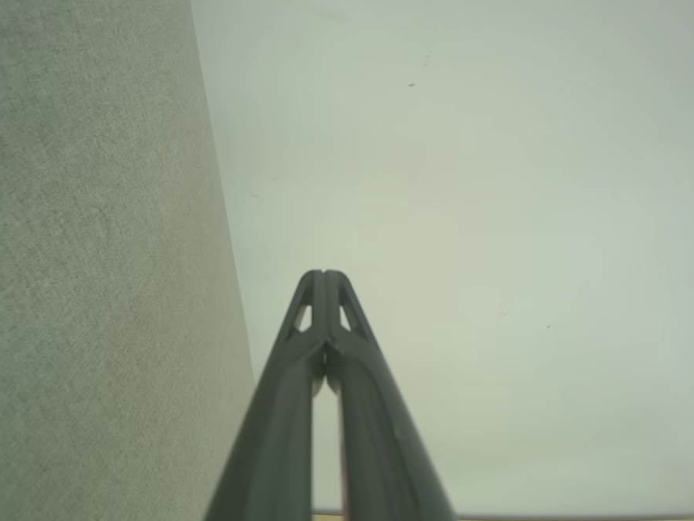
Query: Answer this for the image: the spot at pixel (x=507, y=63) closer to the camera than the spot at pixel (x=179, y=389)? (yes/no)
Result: No
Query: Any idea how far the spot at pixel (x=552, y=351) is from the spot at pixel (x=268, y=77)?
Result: 680 mm
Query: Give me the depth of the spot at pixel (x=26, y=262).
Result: 143 mm
